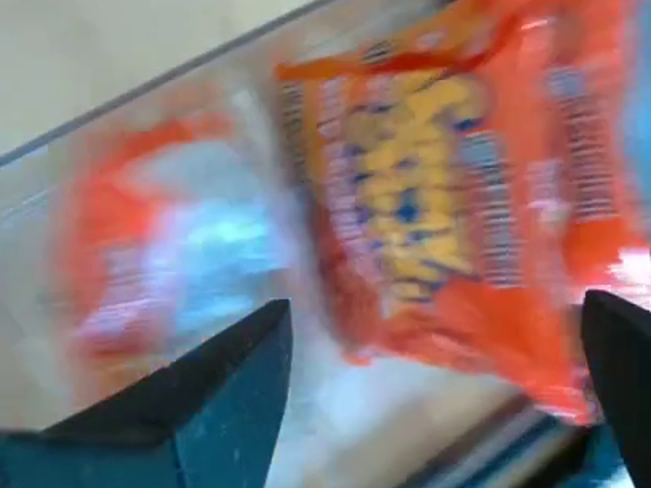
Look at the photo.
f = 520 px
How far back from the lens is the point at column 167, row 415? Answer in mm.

63

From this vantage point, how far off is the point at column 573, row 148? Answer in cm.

14.1

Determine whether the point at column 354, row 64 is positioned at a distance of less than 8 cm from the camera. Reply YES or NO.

NO

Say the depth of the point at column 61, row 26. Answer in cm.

19.6

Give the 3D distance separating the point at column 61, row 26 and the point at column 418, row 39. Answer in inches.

5.0

